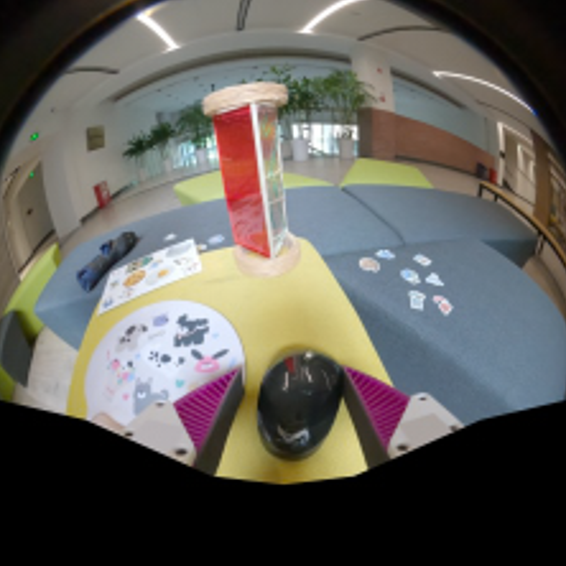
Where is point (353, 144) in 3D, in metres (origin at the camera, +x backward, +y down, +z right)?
(-3.962, -3.000, 1.512)

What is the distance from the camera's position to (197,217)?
25.40 inches

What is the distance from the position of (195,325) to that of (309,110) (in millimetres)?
4305

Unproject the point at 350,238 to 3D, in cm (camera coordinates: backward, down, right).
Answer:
(-49.1, -10.3, 15.5)

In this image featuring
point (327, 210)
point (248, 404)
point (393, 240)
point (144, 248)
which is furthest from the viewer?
point (327, 210)

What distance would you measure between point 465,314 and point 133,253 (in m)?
0.780

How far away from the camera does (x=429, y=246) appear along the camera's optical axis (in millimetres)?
434

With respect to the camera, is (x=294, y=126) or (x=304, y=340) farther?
(x=294, y=126)

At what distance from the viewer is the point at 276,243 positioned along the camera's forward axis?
0.978ft

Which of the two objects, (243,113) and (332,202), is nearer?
(243,113)

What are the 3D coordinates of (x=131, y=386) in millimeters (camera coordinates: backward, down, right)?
(-181, 113, -167)

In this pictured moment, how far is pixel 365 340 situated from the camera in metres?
0.223

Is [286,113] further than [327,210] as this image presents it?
Yes

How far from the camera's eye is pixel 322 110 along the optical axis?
3211 mm

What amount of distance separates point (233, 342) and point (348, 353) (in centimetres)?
12.0

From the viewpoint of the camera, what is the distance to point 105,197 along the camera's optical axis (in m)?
3.386

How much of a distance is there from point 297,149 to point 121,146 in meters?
4.709

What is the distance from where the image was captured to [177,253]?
1.294 feet

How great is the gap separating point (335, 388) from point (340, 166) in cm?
365.9

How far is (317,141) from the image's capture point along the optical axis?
4.133m

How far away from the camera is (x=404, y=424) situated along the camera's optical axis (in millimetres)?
71

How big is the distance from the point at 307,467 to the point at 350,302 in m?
0.260

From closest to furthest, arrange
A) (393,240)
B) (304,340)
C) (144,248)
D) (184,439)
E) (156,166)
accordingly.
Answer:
(184,439), (304,340), (393,240), (144,248), (156,166)
